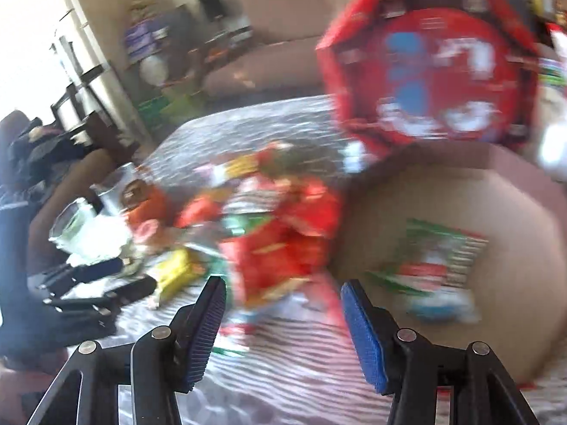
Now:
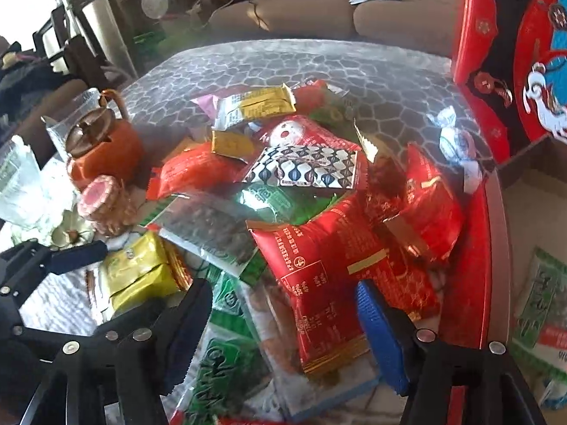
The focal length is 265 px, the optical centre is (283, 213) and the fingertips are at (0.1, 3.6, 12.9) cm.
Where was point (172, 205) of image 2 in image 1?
[191, 230]
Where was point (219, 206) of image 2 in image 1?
[215, 227]
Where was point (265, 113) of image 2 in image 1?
[240, 173]
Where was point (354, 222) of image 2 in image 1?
[273, 227]
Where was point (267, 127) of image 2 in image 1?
[240, 182]
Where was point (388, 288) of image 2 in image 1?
[288, 257]
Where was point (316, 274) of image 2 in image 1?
[253, 256]
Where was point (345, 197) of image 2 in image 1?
[270, 213]
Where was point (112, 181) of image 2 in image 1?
[157, 222]
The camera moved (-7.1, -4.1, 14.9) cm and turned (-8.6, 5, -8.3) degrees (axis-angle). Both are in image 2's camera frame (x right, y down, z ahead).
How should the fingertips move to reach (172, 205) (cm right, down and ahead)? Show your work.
Same point in image 1: (191, 230)
Lens distortion: small
Without the rotation = (191, 230) rotated by (8.6, -5, 8.3) degrees = (165, 174)
Shift in y = 174 - 205 = -31 px
Pixels from centre = 174 - 213 = -39 px
Depth = (focal length × move down - pixels from centre × move ahead) / shift = (265 × (-4.1) - (-39) × 14.9) / (-31) = (-1086.5 - (-581.1)) / (-31) = -505.4 / (-31) = 16.3 cm
Right of the camera ≈ -7.4 cm
Down from the camera ≈ -0.6 cm
Offset = (right, down, depth) - fingertips = (-7.4, -0.6, 16.3) - (0.1, 3.6, 12.9) = (-7.5, -4.2, 3.4) cm
Would the fingertips close on that exact spot? no
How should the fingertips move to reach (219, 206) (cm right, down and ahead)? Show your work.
Same point in image 1: (215, 227)
Lens distortion: small
Without the rotation = (215, 227) rotated by (8.6, -5, 8.3) degrees = (191, 175)
Shift in y = 175 - 206 = -31 px
Pixels from centre = 175 - 213 = -38 px
Depth = (focal length × move down - pixels from centre × move ahead) / shift = (265 × (-4.1) - (-38) × 14.9) / (-31) = (-1086.5 - (-566.2)) / (-31) = -520.3 / (-31) = 16.8 cm
Right of the camera = (x - centre x) × depth / focal length = (219 - 283) × 16.8 / 265 = -4.1 cm
Down from the camera = (y - centre y) × depth / focal length = (206 - 213) × 16.8 / 265 = -0.4 cm
Offset = (right, down, depth) - fingertips = (-4.1, -0.4, 16.8) - (0.1, 3.6, 12.9) = (-4.2, -4.0, 3.9) cm
Would the fingertips close on that exact spot? no
